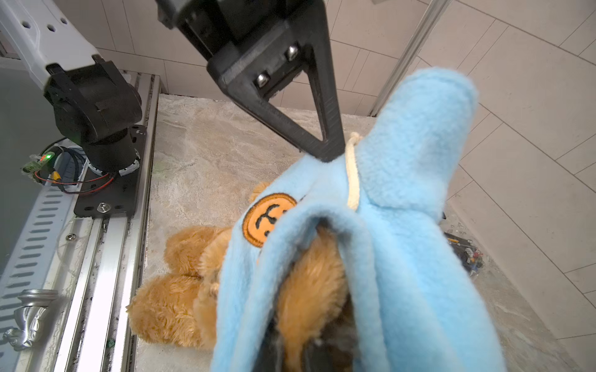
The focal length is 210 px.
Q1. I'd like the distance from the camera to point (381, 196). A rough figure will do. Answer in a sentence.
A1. Point (381, 196) sits about 9 cm away.

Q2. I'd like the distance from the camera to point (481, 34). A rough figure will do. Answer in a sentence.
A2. Point (481, 34) sits about 52 cm away.

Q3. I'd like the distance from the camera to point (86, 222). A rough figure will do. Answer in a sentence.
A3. Point (86, 222) sits about 30 cm away.

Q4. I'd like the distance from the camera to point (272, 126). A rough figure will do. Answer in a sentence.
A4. Point (272, 126) sits about 12 cm away.

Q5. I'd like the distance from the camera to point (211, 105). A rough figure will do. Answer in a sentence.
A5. Point (211, 105) sits about 54 cm away.

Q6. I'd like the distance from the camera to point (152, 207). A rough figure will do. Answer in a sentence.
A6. Point (152, 207) sits about 34 cm away.

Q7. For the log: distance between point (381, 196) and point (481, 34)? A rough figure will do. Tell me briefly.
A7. Close to 73 cm.

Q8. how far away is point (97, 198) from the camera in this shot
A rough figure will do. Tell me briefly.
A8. 31 cm.

